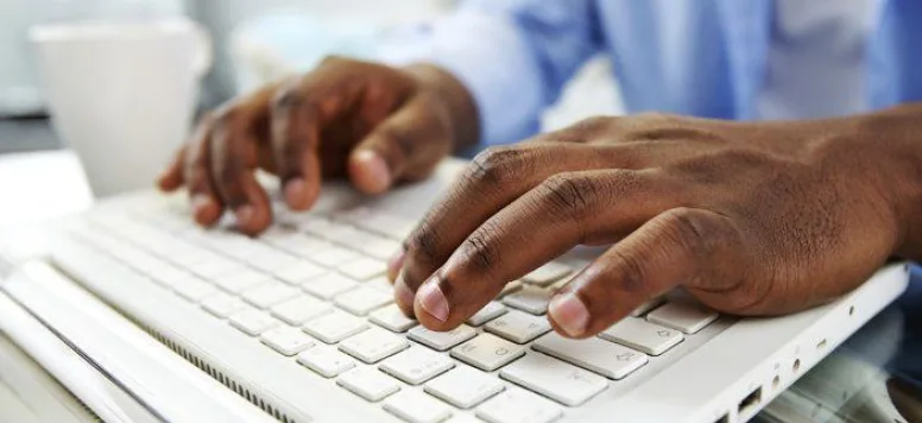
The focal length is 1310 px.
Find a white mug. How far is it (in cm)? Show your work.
Position in the image: (122, 94)
Edge pixels: (120, 191), (125, 23)
Apparent size = √((125 − 120)² + (191 − 23)²) = 168 px
Real size ≈ 10.0 cm
Distance from the camera = focal length × real size ÷ apparent size = 1310 × 10.0 ÷ 168 = 78.0 cm
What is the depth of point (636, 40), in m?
0.896
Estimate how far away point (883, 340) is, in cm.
49.6
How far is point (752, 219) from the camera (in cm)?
46.9
